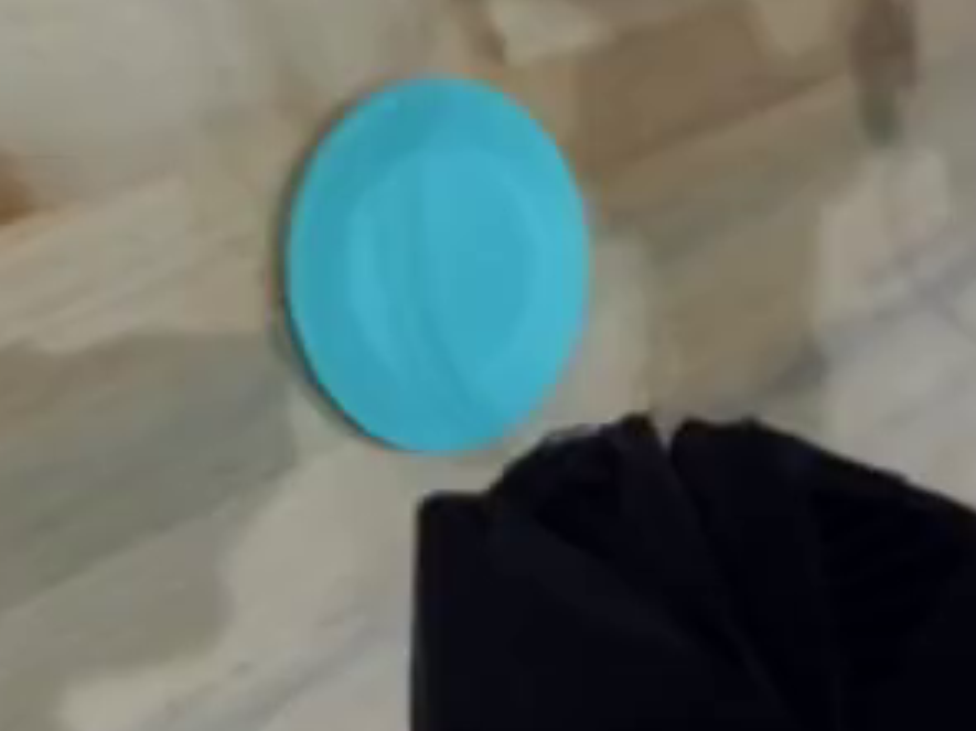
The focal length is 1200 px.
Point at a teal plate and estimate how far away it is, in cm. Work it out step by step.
Position in the image: (438, 262)
Endpoints: (422, 452), (443, 79)
Size in the image = sqrt((443 - 422)^2 + (452 - 79)^2) = 374 px
True size: about 11.4 cm
Depth = focal length * true size / size in the image = 1200 * 11.4 / 374 = 36.6 cm
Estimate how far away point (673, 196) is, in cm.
43.8
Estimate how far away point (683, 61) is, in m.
0.437
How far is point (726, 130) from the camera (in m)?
0.452
